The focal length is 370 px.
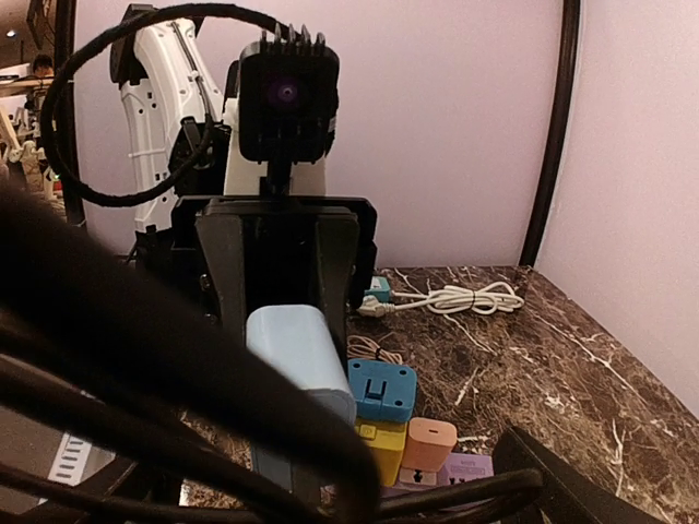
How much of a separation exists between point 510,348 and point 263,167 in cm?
48.6

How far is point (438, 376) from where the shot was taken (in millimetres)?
460

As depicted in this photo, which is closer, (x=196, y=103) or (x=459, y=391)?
(x=196, y=103)

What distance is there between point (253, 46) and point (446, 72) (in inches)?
25.55

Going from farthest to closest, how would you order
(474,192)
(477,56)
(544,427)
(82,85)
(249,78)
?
(474,192)
(477,56)
(82,85)
(544,427)
(249,78)

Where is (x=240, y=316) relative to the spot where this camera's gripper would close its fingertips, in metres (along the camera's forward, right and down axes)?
(0.034, -0.035, -0.033)

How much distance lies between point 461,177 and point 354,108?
0.270 metres

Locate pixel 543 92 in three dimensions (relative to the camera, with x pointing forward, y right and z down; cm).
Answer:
(69.3, 45.7, -38.2)

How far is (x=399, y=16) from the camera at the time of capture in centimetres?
58.0

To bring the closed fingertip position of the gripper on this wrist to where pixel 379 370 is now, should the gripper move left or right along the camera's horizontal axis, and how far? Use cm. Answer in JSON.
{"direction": "right", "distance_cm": 3.4}

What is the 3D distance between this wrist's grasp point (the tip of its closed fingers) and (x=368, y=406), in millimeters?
190

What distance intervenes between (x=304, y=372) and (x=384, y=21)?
26.94 inches

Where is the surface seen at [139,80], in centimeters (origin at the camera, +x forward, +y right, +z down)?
(37.1, -24.2, -22.1)

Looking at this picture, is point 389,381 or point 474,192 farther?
point 474,192

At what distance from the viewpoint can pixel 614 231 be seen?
59.2 cm

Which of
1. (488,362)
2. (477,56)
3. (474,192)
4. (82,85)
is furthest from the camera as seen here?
(474,192)

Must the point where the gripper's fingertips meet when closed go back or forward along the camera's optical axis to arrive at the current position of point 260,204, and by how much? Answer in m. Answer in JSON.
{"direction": "forward", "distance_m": 0.076}

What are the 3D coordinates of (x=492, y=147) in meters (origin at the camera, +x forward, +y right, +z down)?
(0.729, 0.326, -0.246)

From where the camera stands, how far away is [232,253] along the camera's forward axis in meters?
0.144

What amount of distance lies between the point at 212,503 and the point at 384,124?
0.649 meters

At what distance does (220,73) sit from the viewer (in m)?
0.574

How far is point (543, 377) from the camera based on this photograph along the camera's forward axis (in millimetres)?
457

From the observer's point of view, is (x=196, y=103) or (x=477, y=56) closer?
(x=196, y=103)

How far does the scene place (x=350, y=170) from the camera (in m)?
0.695

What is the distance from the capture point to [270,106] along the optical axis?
5.04 inches

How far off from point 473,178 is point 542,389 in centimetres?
47.2

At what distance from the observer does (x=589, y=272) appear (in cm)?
66.1
